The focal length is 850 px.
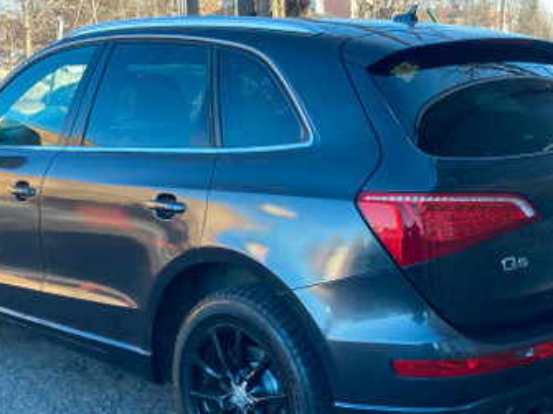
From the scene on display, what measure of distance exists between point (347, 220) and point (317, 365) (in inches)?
20.3

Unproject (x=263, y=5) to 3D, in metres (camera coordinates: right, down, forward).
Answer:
(-0.16, -2.44, 10.55)

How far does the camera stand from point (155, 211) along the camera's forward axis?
337 centimetres

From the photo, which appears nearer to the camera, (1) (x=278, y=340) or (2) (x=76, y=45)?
(1) (x=278, y=340)

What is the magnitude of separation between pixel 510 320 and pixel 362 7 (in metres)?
26.5

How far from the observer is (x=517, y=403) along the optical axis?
9.01 feet

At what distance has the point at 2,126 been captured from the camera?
4.42 m

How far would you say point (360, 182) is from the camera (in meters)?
2.77

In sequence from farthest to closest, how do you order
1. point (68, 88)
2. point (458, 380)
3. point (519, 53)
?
point (68, 88) → point (519, 53) → point (458, 380)

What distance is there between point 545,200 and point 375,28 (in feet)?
3.19

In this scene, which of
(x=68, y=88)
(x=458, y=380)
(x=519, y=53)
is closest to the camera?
(x=458, y=380)

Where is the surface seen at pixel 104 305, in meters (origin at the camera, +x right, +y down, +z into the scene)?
(-0.74, 0.43, 3.68)

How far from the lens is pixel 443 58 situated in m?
3.08

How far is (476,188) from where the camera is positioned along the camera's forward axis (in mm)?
2687

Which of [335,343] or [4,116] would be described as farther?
[4,116]

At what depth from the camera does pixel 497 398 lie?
2700mm

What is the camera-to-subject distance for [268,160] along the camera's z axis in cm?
309

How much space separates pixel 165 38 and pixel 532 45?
59.9 inches

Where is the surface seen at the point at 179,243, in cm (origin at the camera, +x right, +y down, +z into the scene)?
(-37, 14, 328)

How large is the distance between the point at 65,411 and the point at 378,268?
2.07 metres

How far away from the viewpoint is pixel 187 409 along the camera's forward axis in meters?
3.35

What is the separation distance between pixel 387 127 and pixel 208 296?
3.11ft
